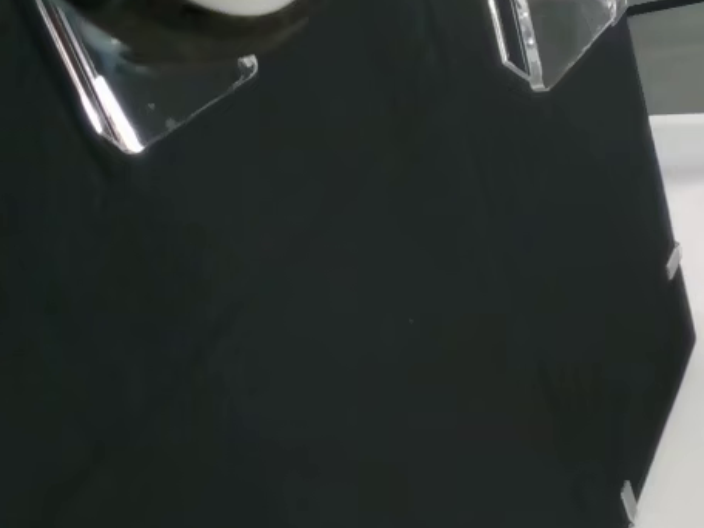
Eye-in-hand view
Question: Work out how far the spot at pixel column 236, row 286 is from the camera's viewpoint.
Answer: About 44.4 cm

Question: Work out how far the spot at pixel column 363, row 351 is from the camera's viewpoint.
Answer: About 52.7 cm

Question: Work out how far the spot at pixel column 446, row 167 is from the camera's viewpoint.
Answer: About 60.2 cm

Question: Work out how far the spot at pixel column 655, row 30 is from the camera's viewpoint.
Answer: About 257.7 cm

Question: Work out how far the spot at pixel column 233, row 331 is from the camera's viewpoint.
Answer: About 44.2 cm

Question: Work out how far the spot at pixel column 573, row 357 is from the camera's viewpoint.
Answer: About 76.5 cm

